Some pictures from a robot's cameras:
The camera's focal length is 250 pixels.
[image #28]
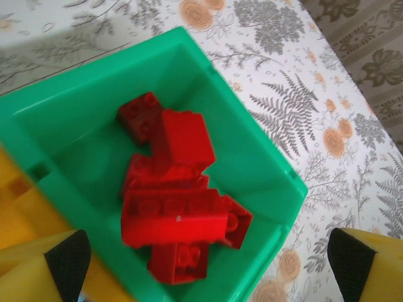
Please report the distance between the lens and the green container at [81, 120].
154 mm.
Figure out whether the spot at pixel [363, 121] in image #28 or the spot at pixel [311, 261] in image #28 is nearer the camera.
The spot at pixel [311, 261] in image #28.
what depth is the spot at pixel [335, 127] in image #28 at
338 mm.
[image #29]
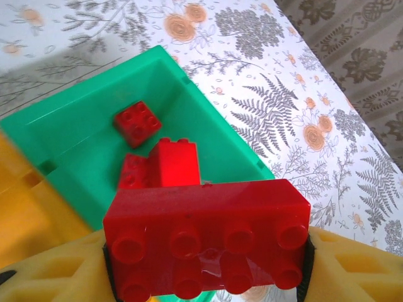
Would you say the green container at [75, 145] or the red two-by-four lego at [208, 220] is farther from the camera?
The green container.
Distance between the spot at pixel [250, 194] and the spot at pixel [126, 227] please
39 mm.
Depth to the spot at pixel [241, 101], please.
315 mm.
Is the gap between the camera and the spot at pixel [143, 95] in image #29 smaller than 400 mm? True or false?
True.
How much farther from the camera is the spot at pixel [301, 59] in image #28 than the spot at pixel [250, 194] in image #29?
266 mm.
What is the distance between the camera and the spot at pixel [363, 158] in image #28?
349 mm.
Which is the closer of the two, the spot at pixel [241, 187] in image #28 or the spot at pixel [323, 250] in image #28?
The spot at pixel [241, 187] in image #28.
